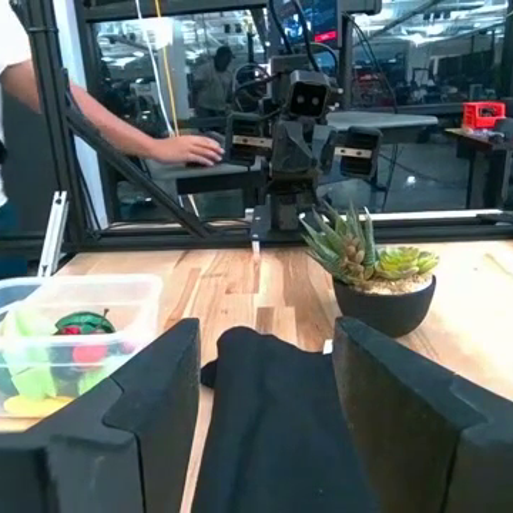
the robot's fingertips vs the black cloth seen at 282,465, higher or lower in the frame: Higher.
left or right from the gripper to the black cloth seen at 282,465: Right.
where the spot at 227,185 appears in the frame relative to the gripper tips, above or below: Above.
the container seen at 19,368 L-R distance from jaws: Left: 172mm.
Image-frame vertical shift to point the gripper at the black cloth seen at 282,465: Down.
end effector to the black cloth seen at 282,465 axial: 141mm.
